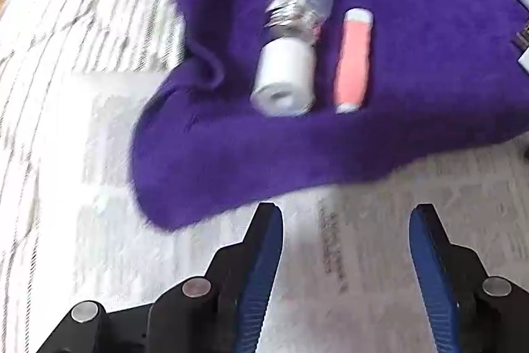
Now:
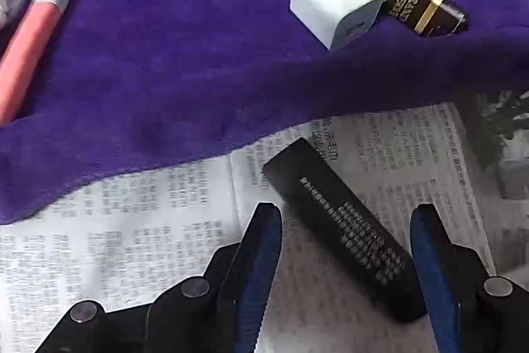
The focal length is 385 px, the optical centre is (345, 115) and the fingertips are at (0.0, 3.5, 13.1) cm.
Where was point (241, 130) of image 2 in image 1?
[507, 130]
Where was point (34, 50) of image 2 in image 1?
[367, 57]
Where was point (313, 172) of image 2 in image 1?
out of view
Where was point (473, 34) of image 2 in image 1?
out of view
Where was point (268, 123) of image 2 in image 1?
[519, 127]
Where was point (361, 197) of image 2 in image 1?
out of view
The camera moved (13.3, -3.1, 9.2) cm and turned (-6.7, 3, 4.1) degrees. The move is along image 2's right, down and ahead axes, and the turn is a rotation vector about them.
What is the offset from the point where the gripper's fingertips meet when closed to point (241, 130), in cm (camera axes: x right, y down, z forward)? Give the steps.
Same point in image 1: (507, 130)
Lens distortion: too large to triangulate
Estimated depth ≈ 13.3 cm
Right of the camera = (x - centre x) * depth / focal length = (241 - 345) * 13.3 / 385 = -3.6 cm
Down from the camera = (y - centre y) * depth / focal length = (130 - 115) * 13.3 / 385 = 0.5 cm
From the fingertips = (right, down, depth) - fingertips = (-3.6, 0.5, 13.3) - (0.0, 3.5, 13.1) = (-3.6, -3.0, 0.2) cm
Between the fingers? no
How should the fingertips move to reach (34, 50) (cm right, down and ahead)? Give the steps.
Same point in image 1: (367, 57)
Lens distortion: too large to triangulate
Estimated depth ≈ 12.6 cm
Right of the camera ≈ -13.6 cm
Down from the camera ≈ -2.9 cm
From the fingertips = (right, down, depth) - fingertips = (-13.6, -2.9, 12.6) - (0.0, 3.5, 13.1) = (-13.6, -6.4, -0.5) cm
Between the fingers? no
